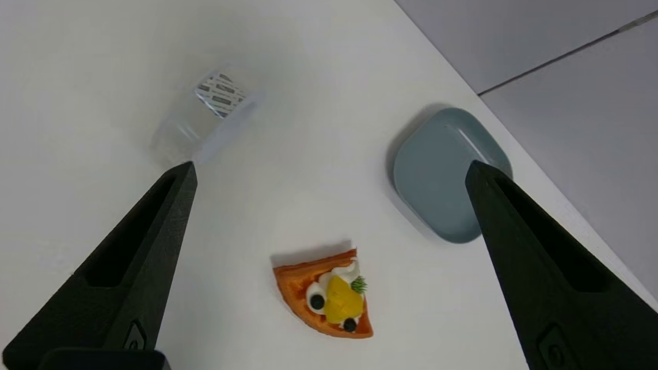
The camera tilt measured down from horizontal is 69°.
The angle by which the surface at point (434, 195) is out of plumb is 87°.
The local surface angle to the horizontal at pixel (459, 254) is 0°.
